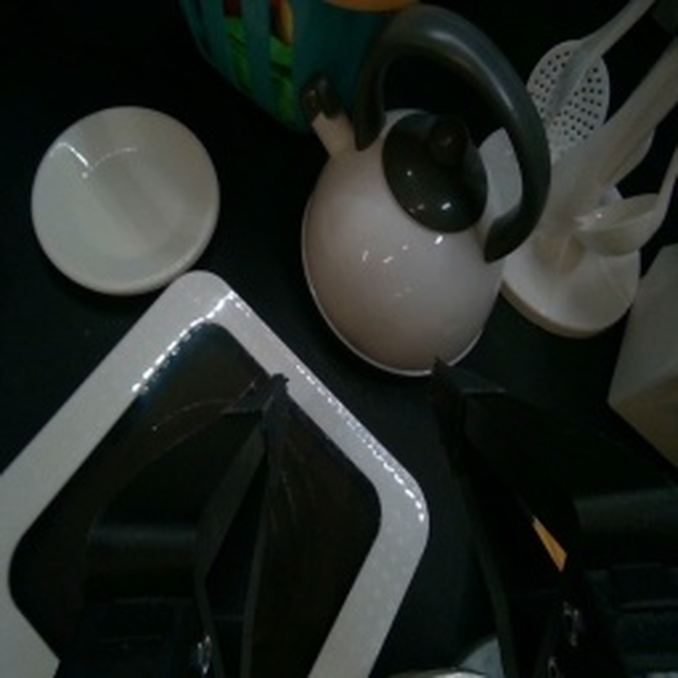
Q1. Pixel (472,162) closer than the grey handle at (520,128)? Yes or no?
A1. no

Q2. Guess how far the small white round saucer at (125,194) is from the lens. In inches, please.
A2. about 9.9 in

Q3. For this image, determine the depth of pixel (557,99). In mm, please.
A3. about 259 mm

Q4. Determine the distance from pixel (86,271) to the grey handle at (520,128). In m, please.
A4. about 0.224 m

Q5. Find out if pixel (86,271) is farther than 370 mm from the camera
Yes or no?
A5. no

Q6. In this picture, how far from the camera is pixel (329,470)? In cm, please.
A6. about 19.3 cm

